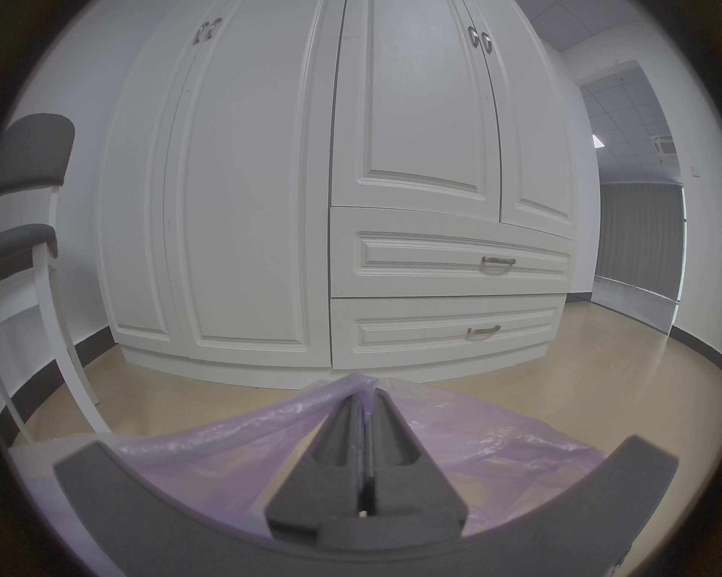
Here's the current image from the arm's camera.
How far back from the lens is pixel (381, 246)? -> Roughly 38.2 centimeters from the viewpoint.
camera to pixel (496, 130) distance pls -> 33.9 centimeters, roughly.
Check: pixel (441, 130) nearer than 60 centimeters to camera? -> yep
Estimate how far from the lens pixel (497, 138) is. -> Roughly 34.5 centimeters.
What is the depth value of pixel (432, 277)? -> 41.0 centimeters.
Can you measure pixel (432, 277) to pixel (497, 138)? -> About 40.0 centimeters, straight-line.
